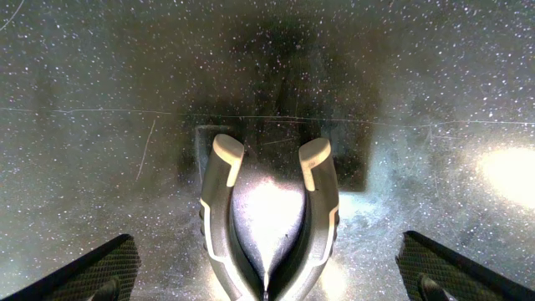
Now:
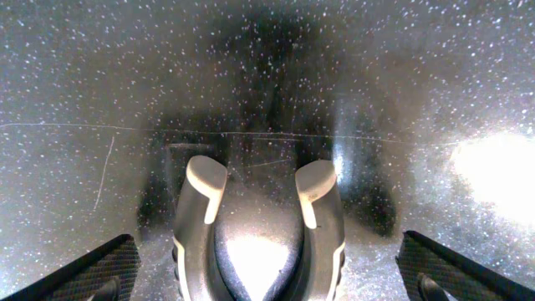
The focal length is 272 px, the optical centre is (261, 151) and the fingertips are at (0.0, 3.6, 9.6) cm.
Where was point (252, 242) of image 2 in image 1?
[264, 206]
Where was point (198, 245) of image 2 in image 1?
[221, 204]
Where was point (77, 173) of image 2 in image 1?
[124, 150]
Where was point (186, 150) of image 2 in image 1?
[212, 130]
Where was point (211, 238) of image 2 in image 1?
[230, 201]
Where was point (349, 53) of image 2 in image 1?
[340, 52]
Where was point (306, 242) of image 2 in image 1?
[307, 207]
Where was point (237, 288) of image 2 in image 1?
[251, 250]
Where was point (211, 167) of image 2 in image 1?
[232, 142]
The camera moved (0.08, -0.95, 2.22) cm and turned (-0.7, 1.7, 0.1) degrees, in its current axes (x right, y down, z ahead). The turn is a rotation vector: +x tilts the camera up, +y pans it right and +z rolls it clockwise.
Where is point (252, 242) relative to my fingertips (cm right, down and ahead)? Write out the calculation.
In image 1: (264, 206)
Lens distortion: small
With the camera's turn undone = (264, 206) rotated by (0.7, -1.7, -0.1) degrees = (256, 203)
Parallax in y = 203 - 242 = -39 px
Pixels from centre = 203 - 151 = 52 px
Depth = (focal length * move down - pixels from centre * move ahead) / parallax = (272 * (-0.95) - 52 * 2.22) / (-39) = (-258.4 - 115.44) / (-39) = -373.84 / (-39) = 9.6 cm
Right of the camera = (x - centre x) * depth / focal length = (252 - 261) * 9.6 / 272 = -0.3 cm
Down from the camera = (y - centre y) * depth / focal length = (242 - 151) * 9.6 / 272 = 3.2 cm
From the fingertips = (right, down, depth) - fingertips = (-0.3, 3.2, 9.6) - (0.0, 3.6, 9.6) = (-0.3, -0.4, 0.0) cm
Is that point where the fingertips would close? yes
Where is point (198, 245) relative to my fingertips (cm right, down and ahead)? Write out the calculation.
In image 1: (221, 204)
Lens distortion: small
With the camera's turn undone = (221, 204) rotated by (0.7, -1.7, -0.1) degrees = (213, 201)
Parallax in y = 201 - 245 = -44 px
Pixels from centre = 201 - 151 = 50 px
Depth = (focal length * move down - pixels from centre * move ahead) / parallax = (272 * (-0.95) - 50 * 2.22) / (-44) = (-258.4 - 111) / (-44) = -369.4 / (-44) = 8.4 cm
Right of the camera = (x - centre x) * depth / focal length = (198 - 261) * 8.4 / 272 = -1.9 cm
Down from the camera = (y - centre y) * depth / focal length = (245 - 151) * 8.4 / 272 = 2.9 cm
From the fingertips = (right, down, depth) - fingertips = (-1.9, 2.9, 8.4) - (0.0, 3.6, 9.6) = (-1.9, -0.7, -1.2) cm
Is that point where the fingertips would close? maybe
